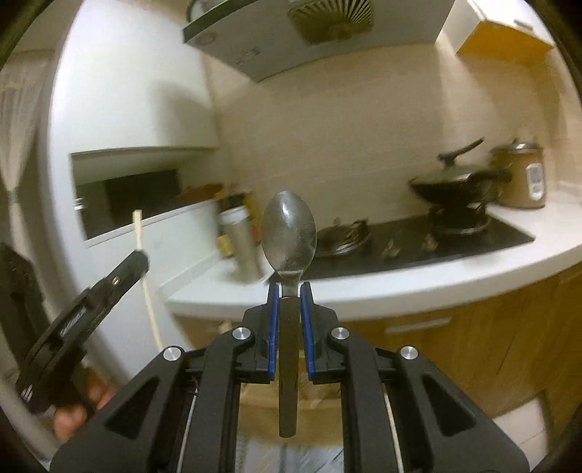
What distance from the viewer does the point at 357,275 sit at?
47.7cm

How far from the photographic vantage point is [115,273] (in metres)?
0.131

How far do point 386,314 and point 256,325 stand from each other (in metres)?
0.374

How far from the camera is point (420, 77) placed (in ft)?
2.120

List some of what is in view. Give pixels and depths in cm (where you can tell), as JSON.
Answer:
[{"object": "metal spoon", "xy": [289, 233]}, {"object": "basket", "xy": [255, 411], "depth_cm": 20.0}]

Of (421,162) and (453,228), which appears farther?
(421,162)

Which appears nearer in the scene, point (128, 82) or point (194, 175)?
point (128, 82)

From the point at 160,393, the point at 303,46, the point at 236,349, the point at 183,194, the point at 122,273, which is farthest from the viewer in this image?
the point at 183,194

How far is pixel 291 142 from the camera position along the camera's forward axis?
925 millimetres

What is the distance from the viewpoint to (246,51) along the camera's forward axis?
2.003 feet

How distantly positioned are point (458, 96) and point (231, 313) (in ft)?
3.858

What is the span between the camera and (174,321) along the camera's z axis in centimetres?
63.5

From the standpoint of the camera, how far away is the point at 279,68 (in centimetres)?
80.7

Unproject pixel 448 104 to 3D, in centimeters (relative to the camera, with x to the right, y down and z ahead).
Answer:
(67.1, -56.0, 64.3)

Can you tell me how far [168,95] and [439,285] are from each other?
3.572ft

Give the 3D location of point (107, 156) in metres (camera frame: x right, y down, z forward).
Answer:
(-0.590, -0.259, 0.512)

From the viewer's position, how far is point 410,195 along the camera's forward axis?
0.826 meters
